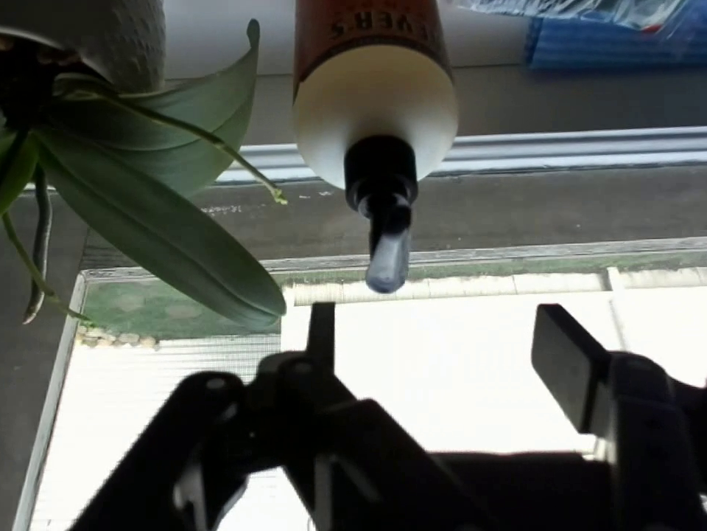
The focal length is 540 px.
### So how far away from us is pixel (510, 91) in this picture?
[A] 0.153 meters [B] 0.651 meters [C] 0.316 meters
[C] 0.316 meters

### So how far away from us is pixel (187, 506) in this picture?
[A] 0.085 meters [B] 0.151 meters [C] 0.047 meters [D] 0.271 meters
[A] 0.085 meters

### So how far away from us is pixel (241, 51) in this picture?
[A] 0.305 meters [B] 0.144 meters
[A] 0.305 meters

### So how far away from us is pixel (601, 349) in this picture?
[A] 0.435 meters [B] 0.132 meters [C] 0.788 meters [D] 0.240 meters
[B] 0.132 meters

